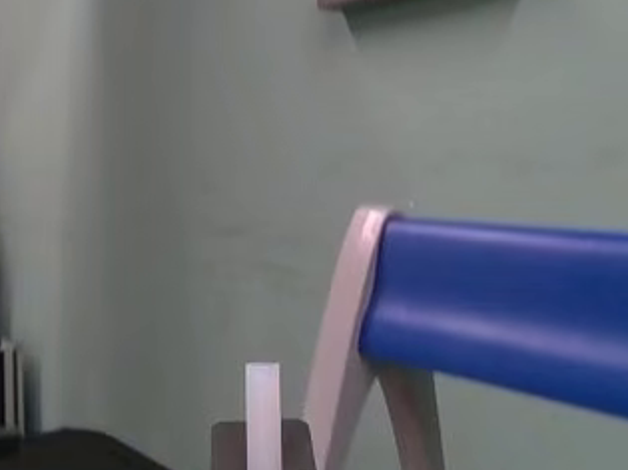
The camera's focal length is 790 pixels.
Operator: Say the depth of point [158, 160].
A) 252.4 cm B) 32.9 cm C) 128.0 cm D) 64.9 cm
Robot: C)
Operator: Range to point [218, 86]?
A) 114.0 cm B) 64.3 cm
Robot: A)
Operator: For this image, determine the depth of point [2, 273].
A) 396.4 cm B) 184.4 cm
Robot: B)
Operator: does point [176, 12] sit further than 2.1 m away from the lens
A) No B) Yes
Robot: A)
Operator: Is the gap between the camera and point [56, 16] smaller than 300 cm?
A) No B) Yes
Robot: B)
